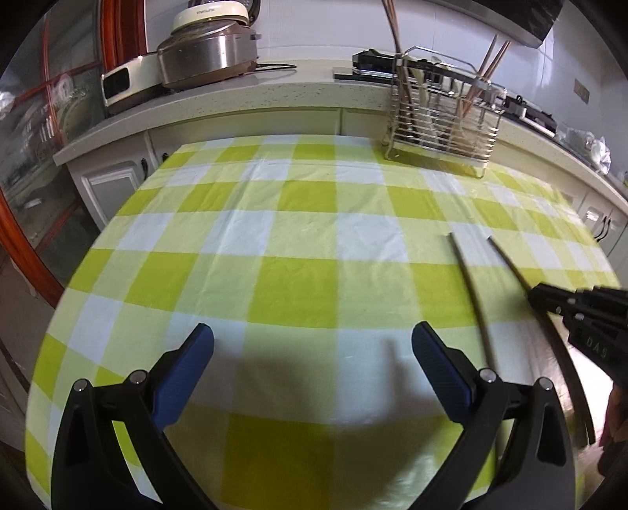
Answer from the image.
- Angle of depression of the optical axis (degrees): 47
